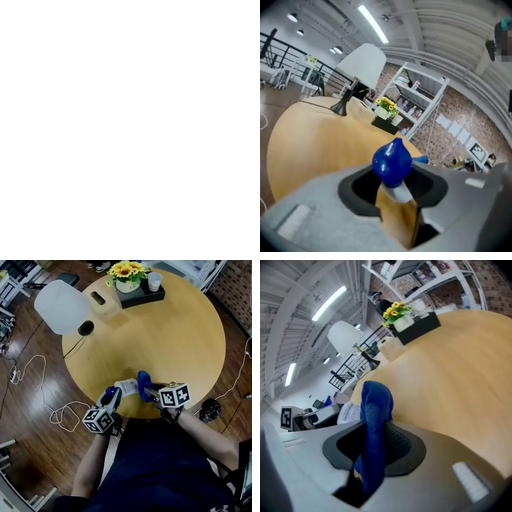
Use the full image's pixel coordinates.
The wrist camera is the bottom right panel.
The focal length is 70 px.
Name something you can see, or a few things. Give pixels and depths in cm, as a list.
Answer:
- cloth [374, 427]: 8.8 cm

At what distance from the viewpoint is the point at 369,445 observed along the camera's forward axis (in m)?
0.080

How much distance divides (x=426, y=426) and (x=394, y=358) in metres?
0.362

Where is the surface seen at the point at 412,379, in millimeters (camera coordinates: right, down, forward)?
(85, -22, 233)

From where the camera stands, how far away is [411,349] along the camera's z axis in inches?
13.38

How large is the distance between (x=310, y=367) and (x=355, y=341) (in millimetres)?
5259

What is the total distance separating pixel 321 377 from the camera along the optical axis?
3.489 meters

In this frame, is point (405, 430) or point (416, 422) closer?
point (405, 430)

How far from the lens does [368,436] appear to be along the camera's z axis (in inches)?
3.31

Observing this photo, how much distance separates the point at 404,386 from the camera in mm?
237

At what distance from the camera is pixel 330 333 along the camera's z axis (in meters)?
0.288

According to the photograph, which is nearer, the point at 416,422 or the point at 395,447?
the point at 395,447

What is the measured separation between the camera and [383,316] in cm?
37.0

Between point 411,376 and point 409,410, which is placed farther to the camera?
point 411,376

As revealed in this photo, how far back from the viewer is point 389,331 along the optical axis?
8.061 feet

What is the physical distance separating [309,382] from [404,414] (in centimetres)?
512.6

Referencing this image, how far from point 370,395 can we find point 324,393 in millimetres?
4824

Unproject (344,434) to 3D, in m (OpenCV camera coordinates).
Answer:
(-0.038, 0.047, 0.057)
